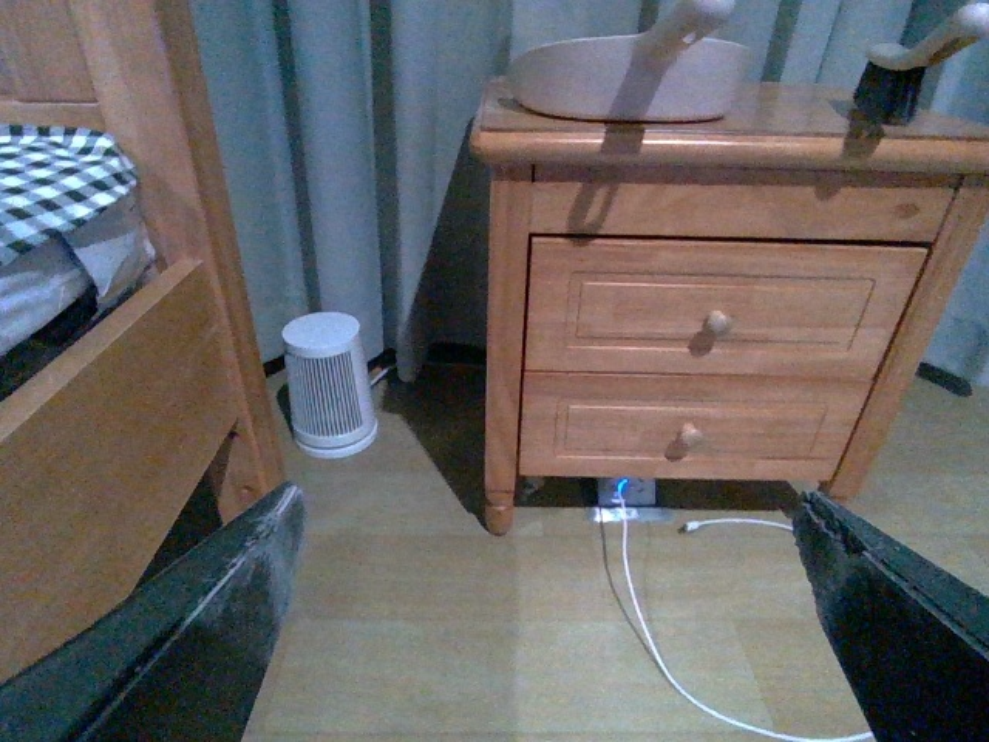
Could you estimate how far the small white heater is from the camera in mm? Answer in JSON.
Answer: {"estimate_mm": 926}
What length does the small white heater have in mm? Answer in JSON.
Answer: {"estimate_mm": 229}
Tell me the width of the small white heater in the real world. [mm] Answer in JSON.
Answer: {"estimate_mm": 123}
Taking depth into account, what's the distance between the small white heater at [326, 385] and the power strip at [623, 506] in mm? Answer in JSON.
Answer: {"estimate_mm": 464}
